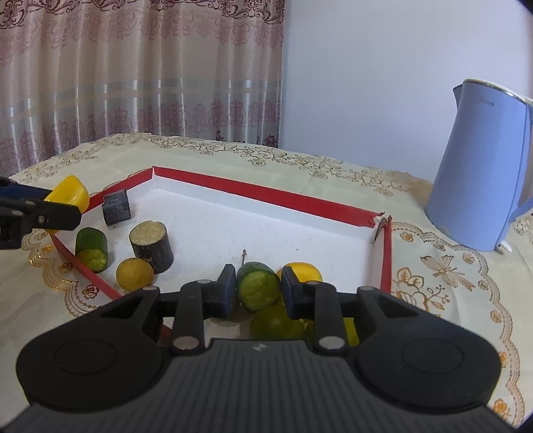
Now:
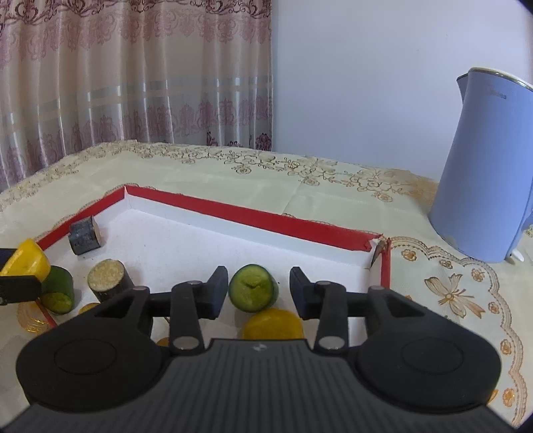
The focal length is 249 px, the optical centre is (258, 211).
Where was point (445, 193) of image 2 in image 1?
[439, 188]
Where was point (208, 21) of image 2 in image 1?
[223, 24]
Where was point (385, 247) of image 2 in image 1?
[386, 223]
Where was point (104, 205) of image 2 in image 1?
[134, 182]
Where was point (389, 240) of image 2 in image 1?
[390, 217]
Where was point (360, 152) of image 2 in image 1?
[363, 157]
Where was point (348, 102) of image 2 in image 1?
[354, 109]
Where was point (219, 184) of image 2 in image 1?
[237, 173]
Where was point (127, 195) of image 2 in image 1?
[154, 175]
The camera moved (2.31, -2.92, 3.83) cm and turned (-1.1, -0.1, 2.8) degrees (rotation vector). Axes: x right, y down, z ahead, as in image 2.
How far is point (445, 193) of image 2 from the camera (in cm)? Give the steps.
In image 1: (439, 188)
Lens distortion: too large to triangulate
Depth by eye ≈ 26.2 cm
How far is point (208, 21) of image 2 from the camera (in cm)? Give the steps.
In image 1: (223, 24)
Lens distortion: too large to triangulate
Depth by eye ≈ 83.1 cm
